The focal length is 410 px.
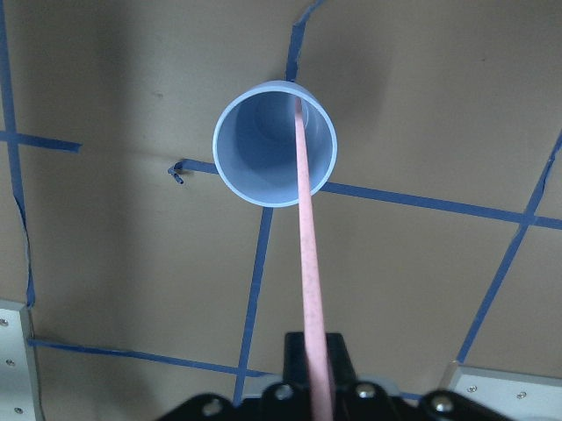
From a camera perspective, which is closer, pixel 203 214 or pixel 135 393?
pixel 203 214

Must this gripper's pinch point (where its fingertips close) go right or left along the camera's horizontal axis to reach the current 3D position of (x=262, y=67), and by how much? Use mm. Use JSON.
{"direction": "left", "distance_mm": 29}

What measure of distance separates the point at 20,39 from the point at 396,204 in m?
0.351

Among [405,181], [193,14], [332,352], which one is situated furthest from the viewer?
[405,181]

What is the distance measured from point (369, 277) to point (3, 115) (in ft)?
1.220

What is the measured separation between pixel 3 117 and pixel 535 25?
0.450 meters

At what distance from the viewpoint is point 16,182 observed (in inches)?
15.15

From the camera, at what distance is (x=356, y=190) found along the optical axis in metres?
0.378

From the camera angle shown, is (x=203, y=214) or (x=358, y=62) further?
(x=203, y=214)

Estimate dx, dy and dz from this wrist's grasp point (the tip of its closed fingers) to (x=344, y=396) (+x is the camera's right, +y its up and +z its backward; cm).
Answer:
(0.5, 0.6, 4.7)

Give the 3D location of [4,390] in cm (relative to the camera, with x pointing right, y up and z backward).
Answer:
(-33.5, -21.8, -48.8)

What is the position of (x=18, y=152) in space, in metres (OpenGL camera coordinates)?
(-0.241, 0.053, -0.372)

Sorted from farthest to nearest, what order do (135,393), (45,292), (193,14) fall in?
(135,393)
(45,292)
(193,14)

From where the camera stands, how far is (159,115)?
35.4 centimetres

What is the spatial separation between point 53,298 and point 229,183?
296mm

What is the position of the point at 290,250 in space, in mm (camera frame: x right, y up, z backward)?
(7, -40, -405)

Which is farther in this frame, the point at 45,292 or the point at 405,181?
the point at 45,292

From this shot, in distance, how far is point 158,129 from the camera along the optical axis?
359mm

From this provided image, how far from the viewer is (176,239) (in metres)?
0.404

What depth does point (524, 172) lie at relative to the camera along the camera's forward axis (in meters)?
0.365

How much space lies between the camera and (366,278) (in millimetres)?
416

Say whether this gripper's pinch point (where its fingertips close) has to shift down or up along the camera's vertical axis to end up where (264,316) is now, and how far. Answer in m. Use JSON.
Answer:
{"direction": "down", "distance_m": 0.056}

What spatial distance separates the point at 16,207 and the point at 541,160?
0.490m

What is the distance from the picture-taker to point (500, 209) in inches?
14.97

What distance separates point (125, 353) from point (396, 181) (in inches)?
13.98

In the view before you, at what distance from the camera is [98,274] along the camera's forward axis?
0.424m

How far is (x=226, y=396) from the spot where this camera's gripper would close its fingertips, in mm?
379
